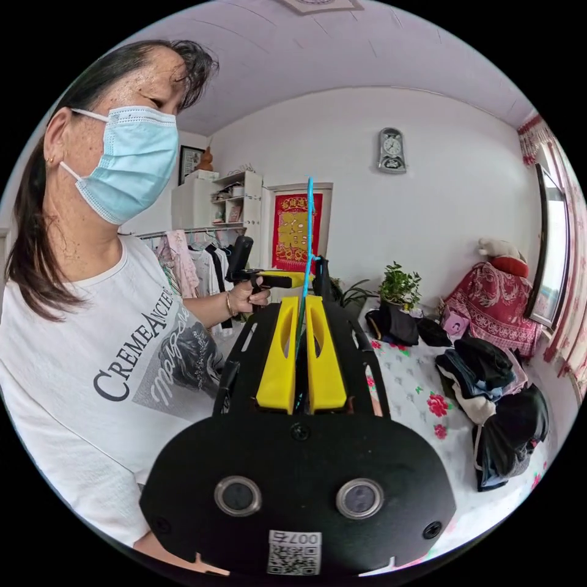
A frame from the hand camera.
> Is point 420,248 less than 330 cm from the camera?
Yes
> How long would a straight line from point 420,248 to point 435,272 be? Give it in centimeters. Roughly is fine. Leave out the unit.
31
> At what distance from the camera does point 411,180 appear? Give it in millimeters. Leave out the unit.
1305
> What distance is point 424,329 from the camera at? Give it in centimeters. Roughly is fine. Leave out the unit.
118
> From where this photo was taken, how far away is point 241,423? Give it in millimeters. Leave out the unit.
47
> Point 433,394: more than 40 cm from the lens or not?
Yes
